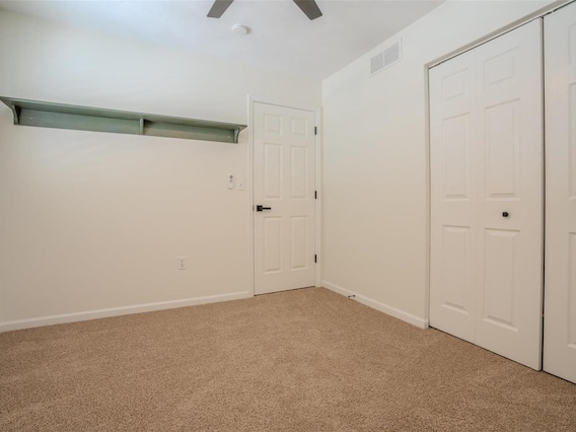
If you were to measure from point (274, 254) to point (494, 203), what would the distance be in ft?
7.38

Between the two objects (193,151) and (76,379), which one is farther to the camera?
(193,151)

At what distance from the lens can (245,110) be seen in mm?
3266

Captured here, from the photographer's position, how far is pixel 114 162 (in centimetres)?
272

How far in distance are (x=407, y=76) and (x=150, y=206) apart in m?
2.71

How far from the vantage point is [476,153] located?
207 cm

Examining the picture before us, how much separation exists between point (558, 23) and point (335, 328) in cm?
252

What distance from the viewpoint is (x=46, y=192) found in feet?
8.23

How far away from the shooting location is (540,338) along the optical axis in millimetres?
1739

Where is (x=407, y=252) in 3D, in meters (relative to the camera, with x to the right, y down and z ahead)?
(1.08, 0.33, 2.56)

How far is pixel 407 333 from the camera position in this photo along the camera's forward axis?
7.58 ft

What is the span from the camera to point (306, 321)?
2580mm

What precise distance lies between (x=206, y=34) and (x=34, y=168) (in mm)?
1919

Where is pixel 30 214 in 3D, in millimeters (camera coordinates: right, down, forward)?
(-2196, -13, 2469)

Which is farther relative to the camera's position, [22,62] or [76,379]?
[22,62]

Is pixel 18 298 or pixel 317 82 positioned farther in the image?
pixel 317 82

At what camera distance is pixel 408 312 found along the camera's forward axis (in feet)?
8.32

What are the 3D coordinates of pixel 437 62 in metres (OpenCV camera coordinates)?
(1.23, -1.26, 2.32)

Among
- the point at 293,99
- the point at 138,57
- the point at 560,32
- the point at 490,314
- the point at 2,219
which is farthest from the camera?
the point at 293,99

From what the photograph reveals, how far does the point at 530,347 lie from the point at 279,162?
9.07ft

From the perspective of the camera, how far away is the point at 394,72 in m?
2.63

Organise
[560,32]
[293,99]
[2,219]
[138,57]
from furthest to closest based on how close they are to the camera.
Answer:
1. [293,99]
2. [138,57]
3. [2,219]
4. [560,32]

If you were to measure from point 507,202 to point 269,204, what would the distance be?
7.46 feet
